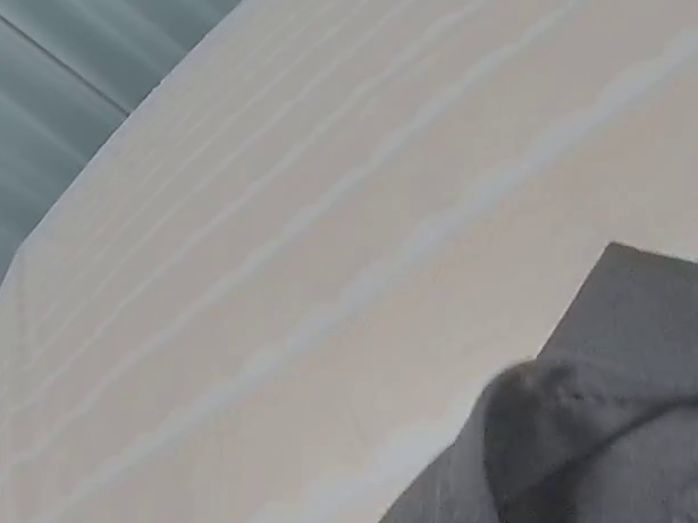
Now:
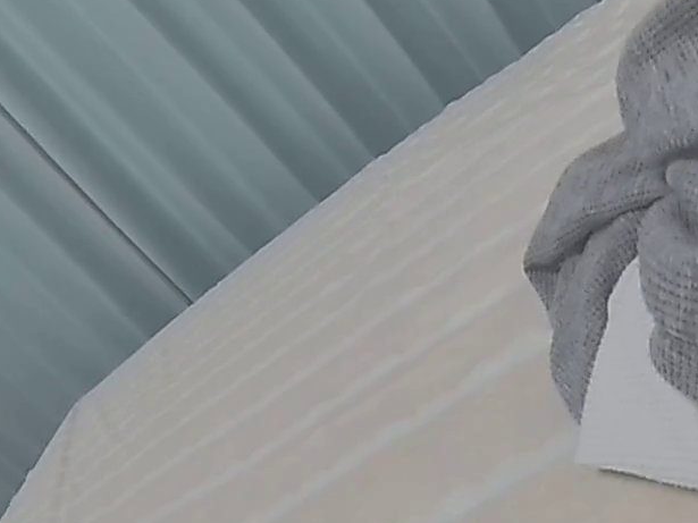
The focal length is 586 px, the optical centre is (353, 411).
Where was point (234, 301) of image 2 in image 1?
[192, 79]
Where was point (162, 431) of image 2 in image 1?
[139, 206]
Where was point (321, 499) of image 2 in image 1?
[410, 149]
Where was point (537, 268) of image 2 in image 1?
out of view
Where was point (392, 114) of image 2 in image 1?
out of view
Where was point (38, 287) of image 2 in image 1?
out of view
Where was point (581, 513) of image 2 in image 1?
out of view
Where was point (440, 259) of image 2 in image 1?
out of view
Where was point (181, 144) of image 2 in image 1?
out of view
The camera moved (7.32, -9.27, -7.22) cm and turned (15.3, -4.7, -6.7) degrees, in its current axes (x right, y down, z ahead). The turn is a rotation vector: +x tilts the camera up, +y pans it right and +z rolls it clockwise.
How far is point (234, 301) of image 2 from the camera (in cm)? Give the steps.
In image 1: (192, 79)
Lens distortion: too large to triangulate
Depth by eye ≈ 91.4 cm
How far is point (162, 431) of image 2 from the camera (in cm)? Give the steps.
In image 1: (139, 206)
Lens distortion: too large to triangulate
Depth by eye ≈ 65.8 cm
